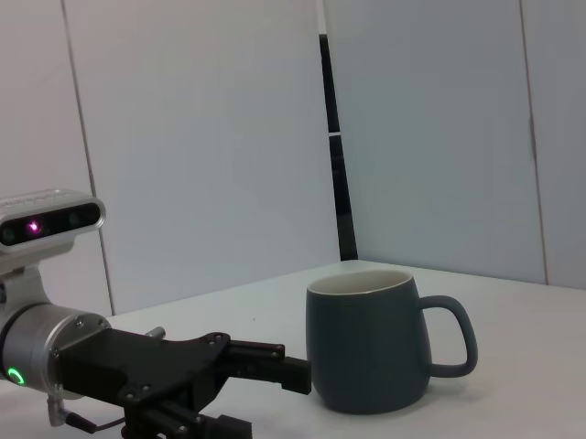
Prompt: depth check: the point at (528, 378) vs the point at (330, 262), which is farther
Response: the point at (330, 262)

Prompt: What's the camera's distance to the point at (541, 18)?
Response: 25.0 inches

Prompt: am i right that the point at (291, 112) is further from camera than the point at (21, 35)
Response: yes

Prompt: Need the farther of the point at (304, 235) and the point at (134, 230) from the camera.
Response: the point at (304, 235)

Prompt: Estimate how far the point at (330, 262) lies from the point at (541, 18) in the physical scene.
Response: 21.4 inches

Prompt: Tell me how far it is between the point at (304, 235) and the point at (21, 35).
Response: 20.8 inches

